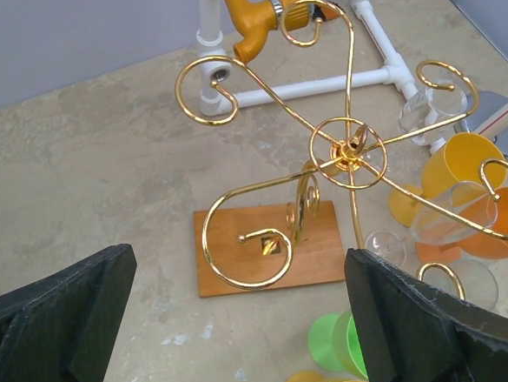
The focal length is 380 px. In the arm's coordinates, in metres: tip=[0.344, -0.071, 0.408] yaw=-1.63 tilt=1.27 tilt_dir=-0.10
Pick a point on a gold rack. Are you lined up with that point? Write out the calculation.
Gold rack: at (346, 161)
Where the gripper would land, going straight down: (214, 318)
Offset right in the picture ≈ 0.081 m
Offset up in the picture ≈ 0.080 m
Picture right, in the arm's axes = (cos(yaw), sin(yaw)) = (cos(-1.63), sin(-1.63)) = (-0.059, -0.998)
Picture up, in the arm's axes = (-sin(yaw), cos(yaw)) = (0.998, -0.059)
Move = offset right · picture right + offset up · picture up = 0.081 · (-0.059, -0.998) + 0.080 · (0.998, -0.059) = (0.075, -0.086) m
New position = tip + move = (0.344, -0.071) + (0.075, -0.086) = (0.419, -0.157) m
Distance to move = √(0.075² + (-0.086)²) = 0.114 m
Lined up (within 0.02 m)? 0.114 ≥ 0.02, so no
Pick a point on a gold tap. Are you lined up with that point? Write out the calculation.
Gold tap: at (254, 16)
Where the gripper would land, going straight down: (214, 318)
Offset right in the picture ≈ 0.018 m
Offset up in the picture ≈ 0.226 m
Picture right, in the arm's axes = (cos(yaw), sin(yaw)) = (cos(-1.63), sin(-1.63)) = (-0.059, -0.998)
Picture up, in the arm's axes = (-sin(yaw), cos(yaw)) = (0.998, -0.059)
Move = offset right · picture right + offset up · picture up = 0.018 · (-0.059, -0.998) + 0.226 · (0.998, -0.059) = (0.224, -0.031) m
New position = tip + move = (0.344, -0.071) + (0.224, -0.031) = (0.568, -0.102) m
Distance to move = √(0.224² + (-0.031)²) = 0.226 m
Lined up (within 0.02 m)? 0.226 ≥ 0.02, so no
